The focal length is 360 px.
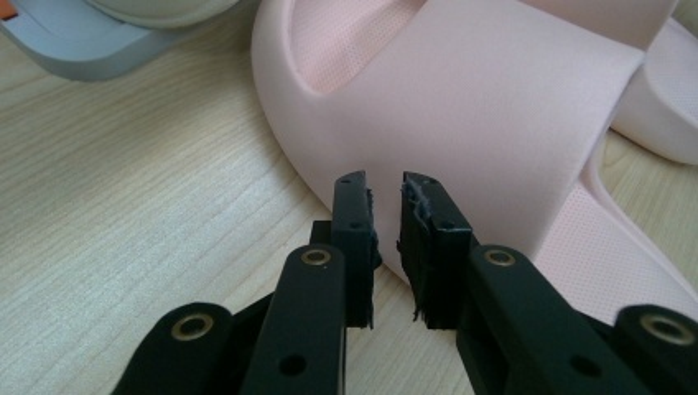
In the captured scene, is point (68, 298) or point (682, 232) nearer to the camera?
point (68, 298)

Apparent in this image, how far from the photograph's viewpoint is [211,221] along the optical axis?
0.448 ft

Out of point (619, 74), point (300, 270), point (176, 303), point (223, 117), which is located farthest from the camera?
point (223, 117)

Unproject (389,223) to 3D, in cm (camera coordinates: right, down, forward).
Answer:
(1.4, 0.8, 11.5)

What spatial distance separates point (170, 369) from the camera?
0.051m

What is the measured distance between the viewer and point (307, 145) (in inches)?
5.36

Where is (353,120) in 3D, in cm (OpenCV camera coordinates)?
(0.2, -2.6, 12.2)

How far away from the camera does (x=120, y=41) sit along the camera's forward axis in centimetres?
13.8

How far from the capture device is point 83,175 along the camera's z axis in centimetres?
12.9

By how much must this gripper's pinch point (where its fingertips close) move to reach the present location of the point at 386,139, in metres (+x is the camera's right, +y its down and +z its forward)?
(0.002, -0.026, 0.006)

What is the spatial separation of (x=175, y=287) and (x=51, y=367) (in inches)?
1.58

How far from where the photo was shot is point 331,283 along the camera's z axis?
0.215 feet

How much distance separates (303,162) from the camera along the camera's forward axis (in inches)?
5.58

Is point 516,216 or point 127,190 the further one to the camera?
point 127,190

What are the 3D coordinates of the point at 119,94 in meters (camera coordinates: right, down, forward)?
(-0.092, -0.041, 0.143)

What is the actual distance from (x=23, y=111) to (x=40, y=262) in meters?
0.058

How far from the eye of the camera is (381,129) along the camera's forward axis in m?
0.118

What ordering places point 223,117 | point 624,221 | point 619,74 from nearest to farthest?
point 619,74 → point 223,117 → point 624,221

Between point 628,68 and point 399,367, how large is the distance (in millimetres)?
126

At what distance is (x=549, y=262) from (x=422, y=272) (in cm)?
12.3

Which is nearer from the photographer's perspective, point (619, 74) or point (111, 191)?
point (619, 74)

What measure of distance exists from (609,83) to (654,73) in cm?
22.1

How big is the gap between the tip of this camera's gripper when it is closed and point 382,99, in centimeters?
3.9

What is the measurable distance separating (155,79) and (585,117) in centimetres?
15.7

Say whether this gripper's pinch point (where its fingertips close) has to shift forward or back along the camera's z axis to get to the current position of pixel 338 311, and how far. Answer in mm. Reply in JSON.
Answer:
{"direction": "back", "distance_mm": 53}

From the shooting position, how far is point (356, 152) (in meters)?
0.123

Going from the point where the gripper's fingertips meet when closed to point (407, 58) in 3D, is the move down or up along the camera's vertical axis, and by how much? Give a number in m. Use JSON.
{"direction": "up", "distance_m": 0.053}
